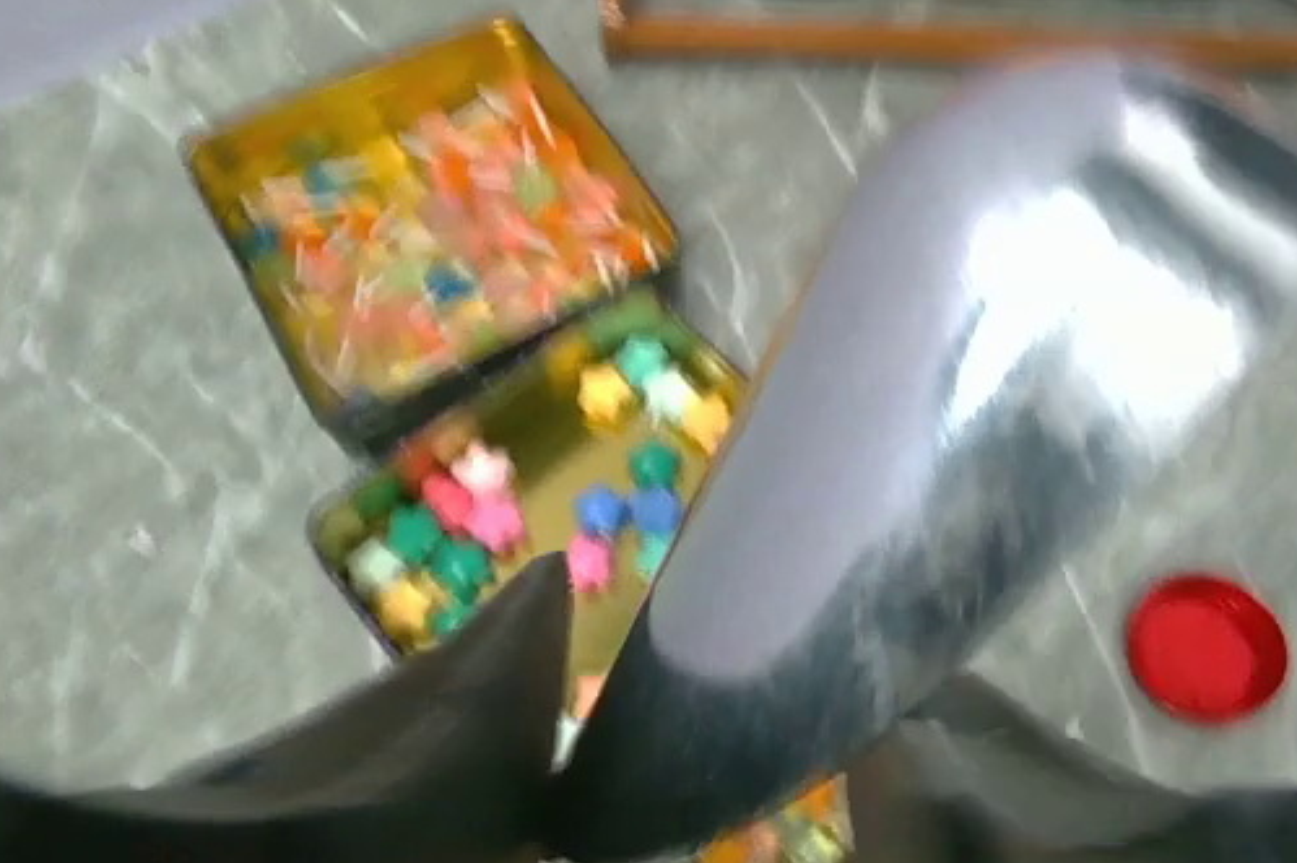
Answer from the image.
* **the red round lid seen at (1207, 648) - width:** 0.06 metres
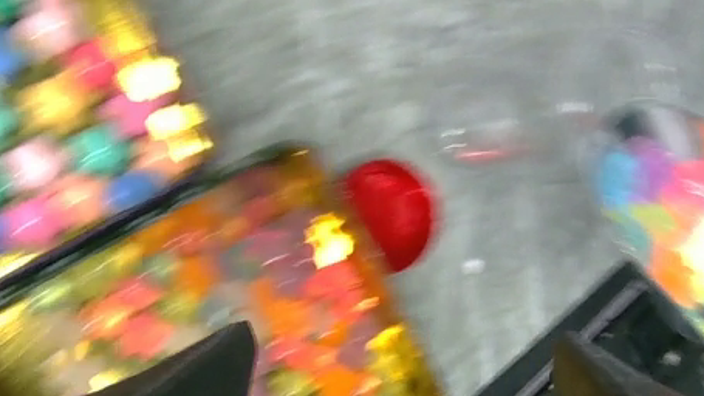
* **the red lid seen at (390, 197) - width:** 0.04 metres
